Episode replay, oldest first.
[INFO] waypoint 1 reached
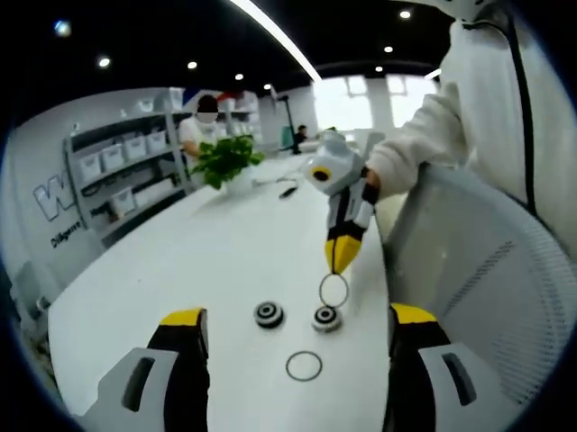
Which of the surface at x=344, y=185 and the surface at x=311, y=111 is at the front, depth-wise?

surface at x=344, y=185

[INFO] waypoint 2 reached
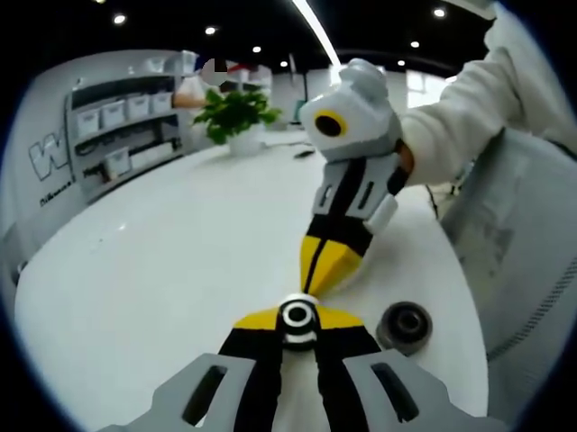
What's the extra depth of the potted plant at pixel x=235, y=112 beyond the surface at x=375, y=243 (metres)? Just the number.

0.40

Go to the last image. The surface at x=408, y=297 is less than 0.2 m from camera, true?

yep

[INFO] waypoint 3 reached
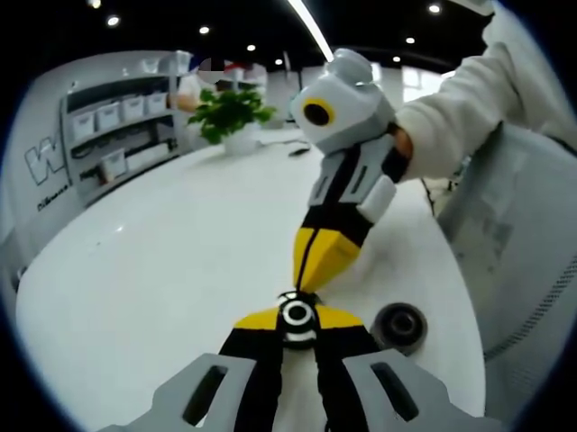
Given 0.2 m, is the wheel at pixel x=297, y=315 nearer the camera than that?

yep

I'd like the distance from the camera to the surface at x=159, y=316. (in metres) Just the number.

0.13

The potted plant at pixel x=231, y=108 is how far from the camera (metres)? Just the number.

0.60

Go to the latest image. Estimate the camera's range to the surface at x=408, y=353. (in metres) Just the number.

0.09

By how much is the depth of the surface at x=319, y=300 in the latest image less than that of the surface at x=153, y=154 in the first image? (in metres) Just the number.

1.58

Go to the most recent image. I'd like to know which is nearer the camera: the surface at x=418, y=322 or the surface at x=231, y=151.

surface at x=418, y=322

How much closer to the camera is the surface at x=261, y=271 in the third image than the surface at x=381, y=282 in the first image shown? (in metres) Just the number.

0.10

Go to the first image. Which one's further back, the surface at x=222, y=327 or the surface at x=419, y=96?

surface at x=419, y=96

